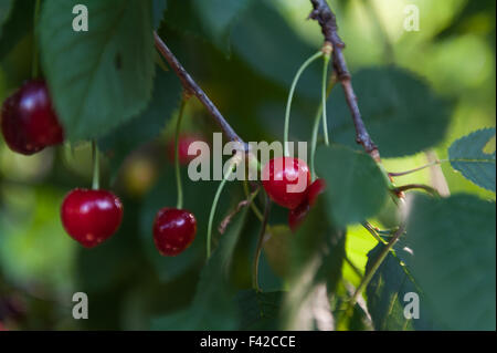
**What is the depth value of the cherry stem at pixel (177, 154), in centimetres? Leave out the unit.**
30.6

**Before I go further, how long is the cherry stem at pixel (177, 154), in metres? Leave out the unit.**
0.041

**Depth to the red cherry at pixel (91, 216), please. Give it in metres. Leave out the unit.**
0.273

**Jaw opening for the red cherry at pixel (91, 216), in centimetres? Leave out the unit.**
2.0

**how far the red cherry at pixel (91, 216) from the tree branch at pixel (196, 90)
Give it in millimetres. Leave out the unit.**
53

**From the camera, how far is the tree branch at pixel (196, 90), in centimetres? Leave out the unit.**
27.6

